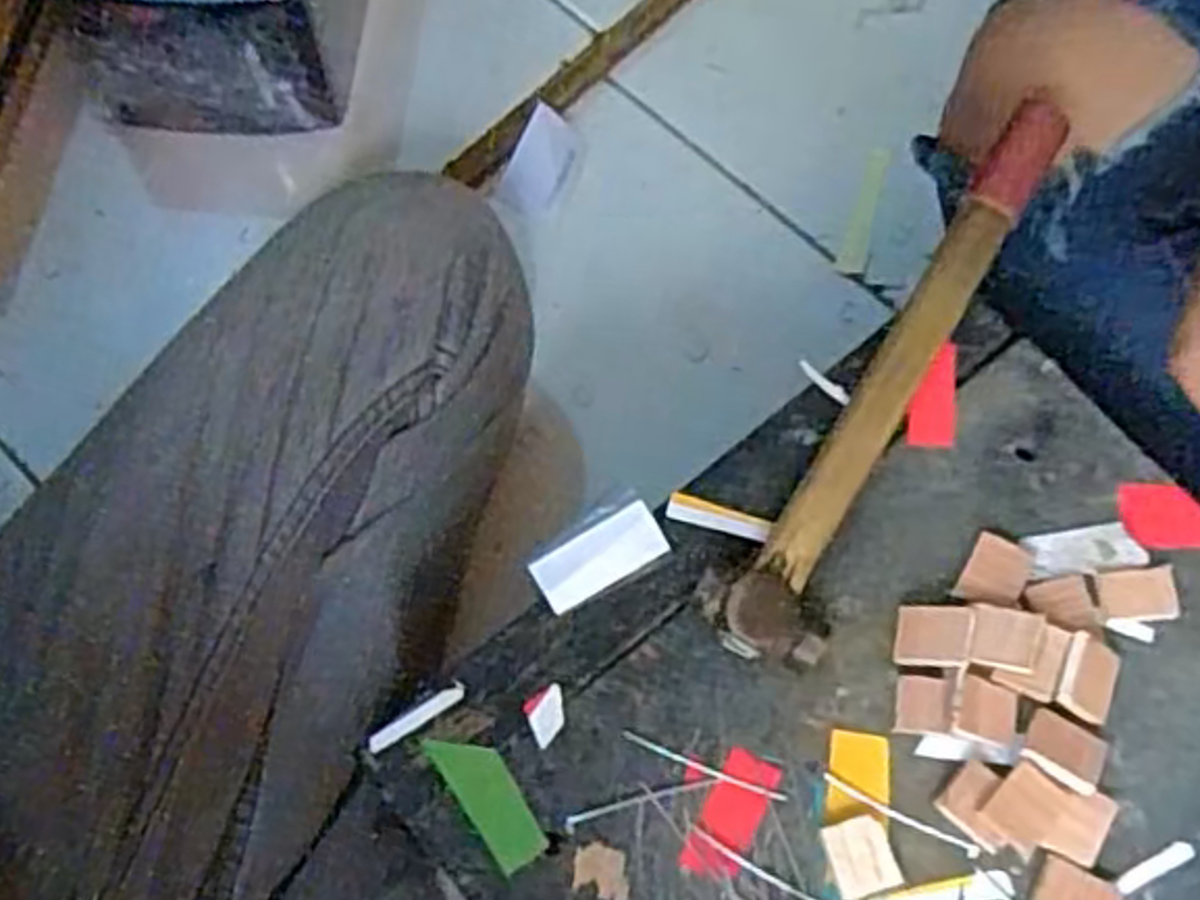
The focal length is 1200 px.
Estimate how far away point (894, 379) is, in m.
0.417
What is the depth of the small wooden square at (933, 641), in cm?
39.9
